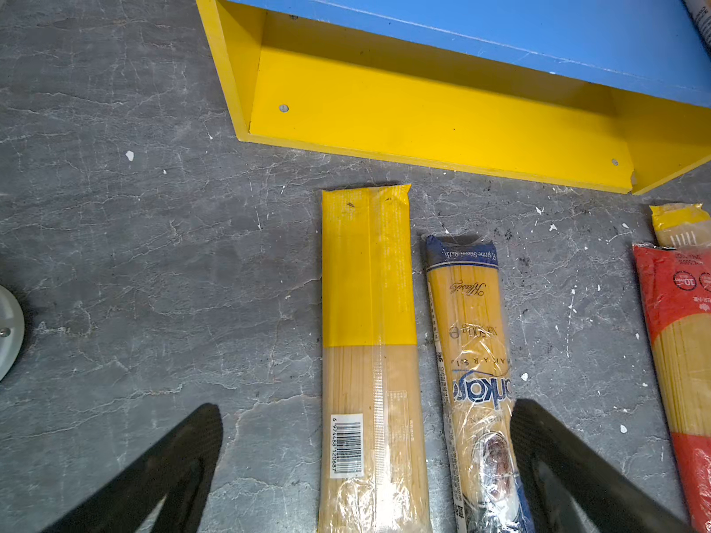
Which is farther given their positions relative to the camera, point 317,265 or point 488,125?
point 488,125

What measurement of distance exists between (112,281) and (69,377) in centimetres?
6.9

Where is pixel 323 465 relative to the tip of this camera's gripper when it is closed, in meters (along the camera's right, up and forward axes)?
(-0.026, -0.089, 0.129)

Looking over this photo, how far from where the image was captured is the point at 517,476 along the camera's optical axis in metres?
0.232

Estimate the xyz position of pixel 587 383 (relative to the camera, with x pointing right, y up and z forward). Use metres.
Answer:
(0.235, -0.110, 0.296)

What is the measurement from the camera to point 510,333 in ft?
0.971

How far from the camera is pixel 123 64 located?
307 millimetres

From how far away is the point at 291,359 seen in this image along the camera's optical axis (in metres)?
0.258

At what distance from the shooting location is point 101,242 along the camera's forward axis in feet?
0.855

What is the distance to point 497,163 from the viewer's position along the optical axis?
341 millimetres

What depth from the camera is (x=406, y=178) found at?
327mm

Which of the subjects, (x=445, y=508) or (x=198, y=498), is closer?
(x=198, y=498)

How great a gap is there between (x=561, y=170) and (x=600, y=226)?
0.081 meters

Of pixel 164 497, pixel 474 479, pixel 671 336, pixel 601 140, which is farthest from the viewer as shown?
pixel 601 140

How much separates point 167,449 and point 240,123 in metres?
0.275

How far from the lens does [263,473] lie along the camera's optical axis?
9.22 inches

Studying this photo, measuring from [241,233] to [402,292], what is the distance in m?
0.156

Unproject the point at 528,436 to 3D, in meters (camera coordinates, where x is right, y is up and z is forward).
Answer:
(0.051, -0.046, 0.087)

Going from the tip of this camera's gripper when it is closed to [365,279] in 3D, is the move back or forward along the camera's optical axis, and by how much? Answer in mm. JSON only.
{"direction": "forward", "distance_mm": 162}

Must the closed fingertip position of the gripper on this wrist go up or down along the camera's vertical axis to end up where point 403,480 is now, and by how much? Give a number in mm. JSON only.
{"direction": "down", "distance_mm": 100}

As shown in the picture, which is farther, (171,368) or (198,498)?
(171,368)

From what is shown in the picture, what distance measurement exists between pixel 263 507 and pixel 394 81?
1.332 feet

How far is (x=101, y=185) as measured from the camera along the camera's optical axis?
10.74 inches

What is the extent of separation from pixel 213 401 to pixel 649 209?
0.548 metres

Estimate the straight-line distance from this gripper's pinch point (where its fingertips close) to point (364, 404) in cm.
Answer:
14.5

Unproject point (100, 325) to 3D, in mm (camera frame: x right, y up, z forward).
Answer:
(-198, -42, 245)

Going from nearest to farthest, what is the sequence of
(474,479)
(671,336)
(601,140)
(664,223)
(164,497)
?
(164,497) < (474,479) < (671,336) < (664,223) < (601,140)
